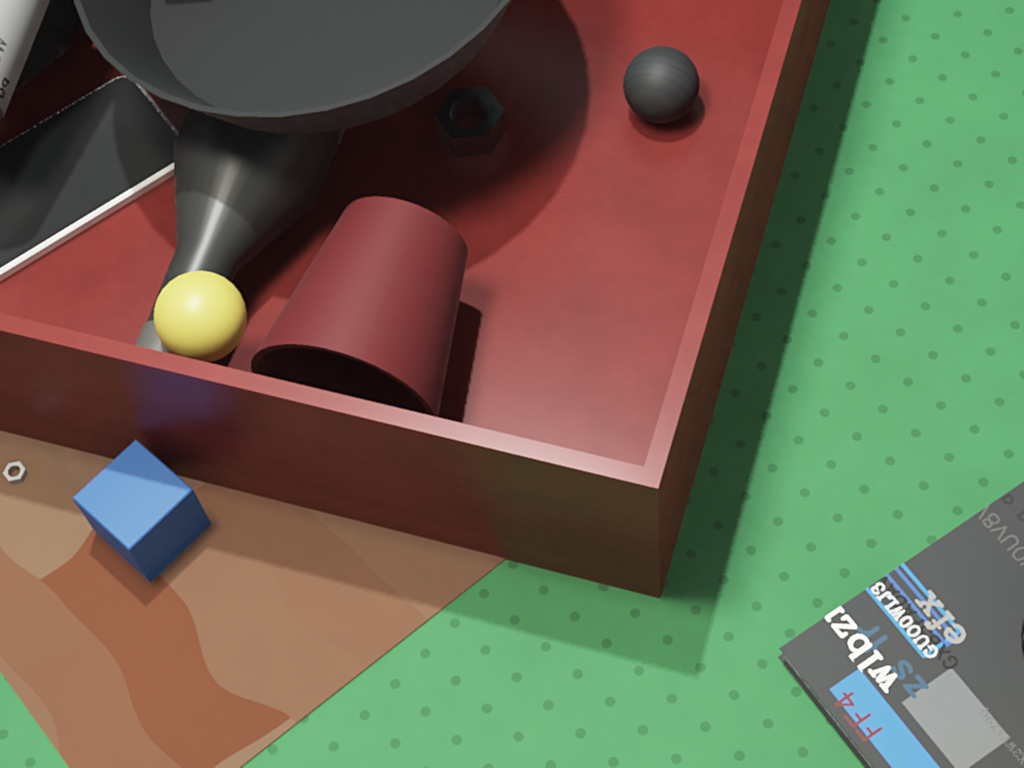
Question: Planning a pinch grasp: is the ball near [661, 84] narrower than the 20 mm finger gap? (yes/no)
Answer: No.

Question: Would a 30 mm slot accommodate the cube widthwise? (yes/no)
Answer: No.

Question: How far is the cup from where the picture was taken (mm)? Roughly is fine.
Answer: Approx. 840 mm.

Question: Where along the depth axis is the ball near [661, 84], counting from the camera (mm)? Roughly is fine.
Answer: Approx. 949 mm.

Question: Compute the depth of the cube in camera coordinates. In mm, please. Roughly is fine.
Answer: Approx. 853 mm.

